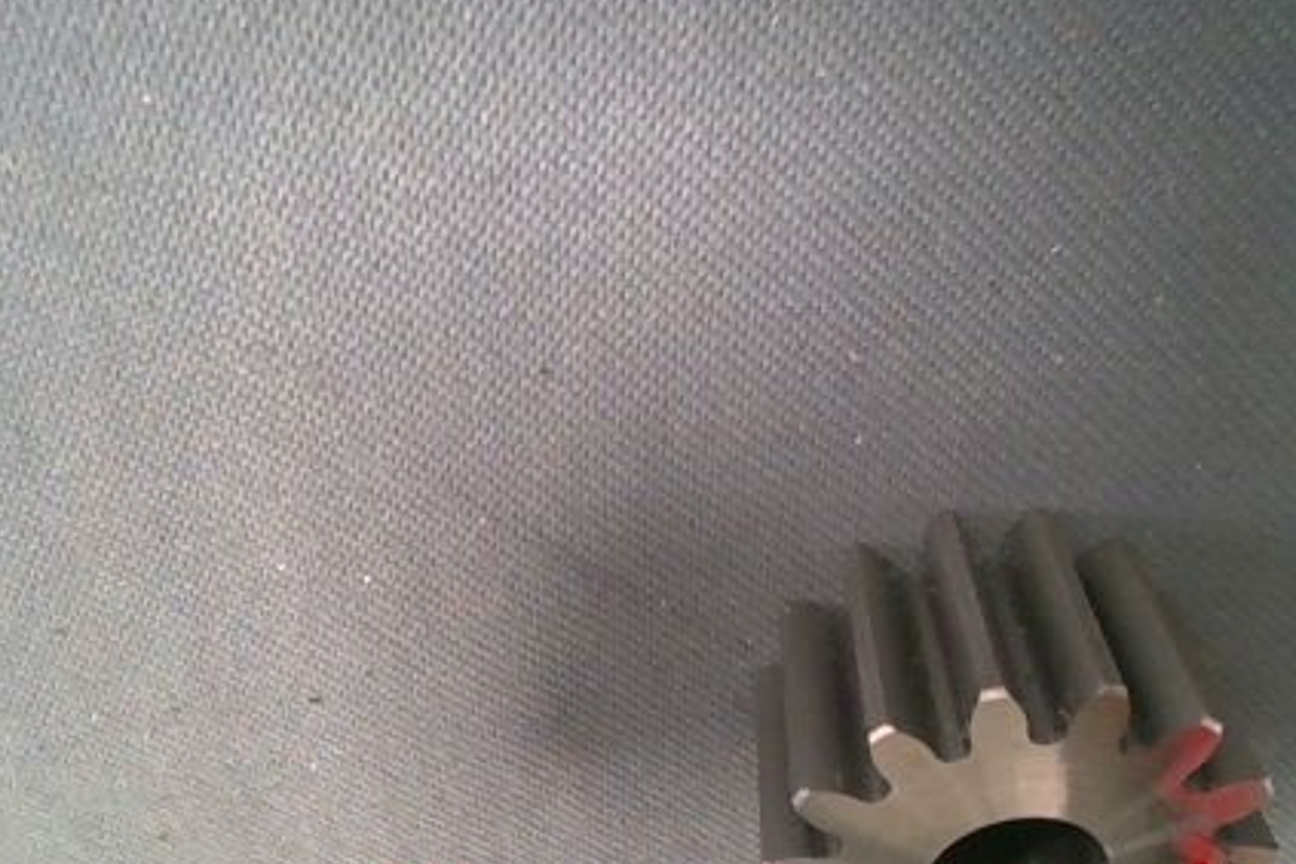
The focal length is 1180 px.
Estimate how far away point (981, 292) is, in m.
0.092
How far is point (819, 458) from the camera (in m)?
0.101
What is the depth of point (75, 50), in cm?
8.1
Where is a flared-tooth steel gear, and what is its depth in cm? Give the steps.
Pixel: (1000, 770)
Edges: (759, 793), (1241, 745)
Span in the image = √((1241 - 759)² + (793 - 745)²) = 484 px
Real span ≈ 3.9 cm
Depth = focal length × real span / span in the image = 1180 × 3.9 / 484 = 9.5 cm
